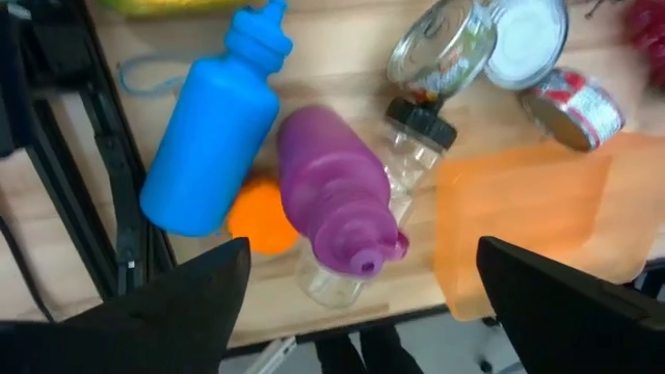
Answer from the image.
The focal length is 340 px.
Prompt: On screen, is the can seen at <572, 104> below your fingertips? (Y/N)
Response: N.

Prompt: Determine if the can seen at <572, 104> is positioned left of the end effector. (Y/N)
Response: N

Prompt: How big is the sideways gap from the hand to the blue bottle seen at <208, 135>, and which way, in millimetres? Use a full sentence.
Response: Centering the tool tip on the blue bottle seen at <208, 135> calls for a sideways translation of 105 millimetres left.

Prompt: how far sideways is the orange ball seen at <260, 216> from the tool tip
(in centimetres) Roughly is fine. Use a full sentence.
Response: Measured left/right from the fingertips, the orange ball seen at <260, 216> sits 8 centimetres left.

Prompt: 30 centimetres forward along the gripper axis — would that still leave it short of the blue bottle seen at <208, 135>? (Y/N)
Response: N

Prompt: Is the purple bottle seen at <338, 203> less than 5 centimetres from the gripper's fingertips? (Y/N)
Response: N

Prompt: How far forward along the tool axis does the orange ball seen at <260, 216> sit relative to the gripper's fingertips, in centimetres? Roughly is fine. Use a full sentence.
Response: Along the tool axis, the orange ball seen at <260, 216> sits beyond the tool tip by 18 centimetres.

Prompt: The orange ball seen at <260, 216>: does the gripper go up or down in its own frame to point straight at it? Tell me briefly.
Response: Move the gripper down.

